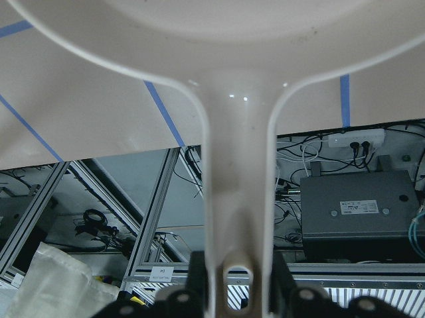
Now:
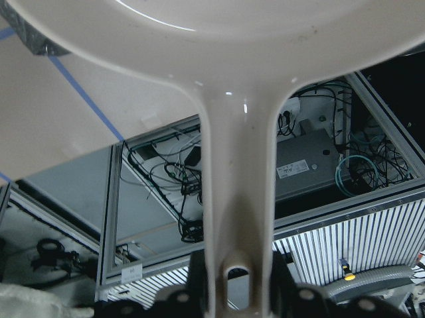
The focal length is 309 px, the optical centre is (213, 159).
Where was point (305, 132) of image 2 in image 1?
[382, 169]
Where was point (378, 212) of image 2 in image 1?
out of view
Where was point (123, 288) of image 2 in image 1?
[149, 285]
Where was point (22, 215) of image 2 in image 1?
[77, 183]
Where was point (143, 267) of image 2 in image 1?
[174, 270]
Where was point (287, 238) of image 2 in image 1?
[337, 289]
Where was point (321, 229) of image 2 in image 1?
[381, 290]
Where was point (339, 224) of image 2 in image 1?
[406, 291]
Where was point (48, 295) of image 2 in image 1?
[81, 264]
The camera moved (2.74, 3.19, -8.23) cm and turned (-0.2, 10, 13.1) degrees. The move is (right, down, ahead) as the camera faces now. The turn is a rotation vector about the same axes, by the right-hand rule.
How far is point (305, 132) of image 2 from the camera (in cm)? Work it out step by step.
Same point in image 1: (382, 169)
Lens distortion: small
Corrected for the turn = (382, 169) rotated by (0.2, -10, -13.1) degrees = (316, 137)
Disparity in x = 316 - 305 = 11 px
Pixels from centre = 316 - 213 = 103 px
Depth = (focal length * move right - pixels from centre * move ahead) / disparity = (309 * 2.74 - 103 * (-8.23)) / 11 = (846.66 - (-847.69)) / 11 = 1694.35 / 11 = 154.0 cm
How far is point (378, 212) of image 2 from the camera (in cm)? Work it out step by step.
Same point in image 1: out of view, so can't triangulate
Depth by eye ≈ 93.3 cm
